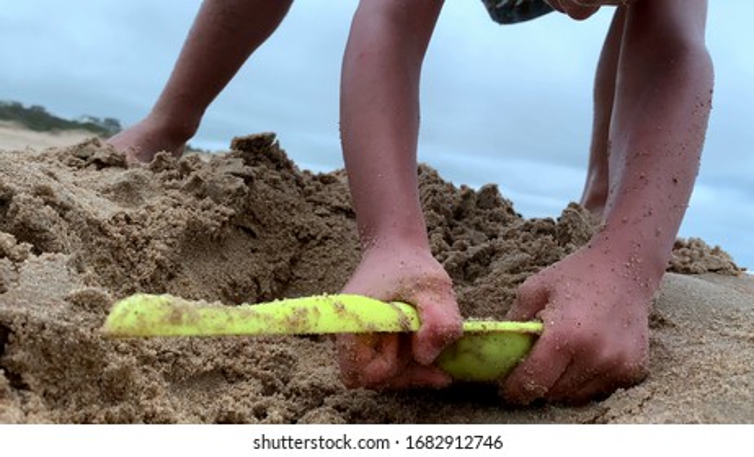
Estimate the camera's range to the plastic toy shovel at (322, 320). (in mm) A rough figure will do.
It's about 819 mm away.
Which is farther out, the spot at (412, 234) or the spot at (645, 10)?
I think the spot at (645, 10).
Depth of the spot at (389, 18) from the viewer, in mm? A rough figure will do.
About 1067 mm.
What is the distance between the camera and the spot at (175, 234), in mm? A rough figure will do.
The spot at (175, 234) sits about 1099 mm away.
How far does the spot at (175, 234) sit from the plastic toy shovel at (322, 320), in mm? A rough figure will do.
It comes to 310 mm.
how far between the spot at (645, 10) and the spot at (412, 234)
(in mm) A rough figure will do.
They're about 310 mm apart.
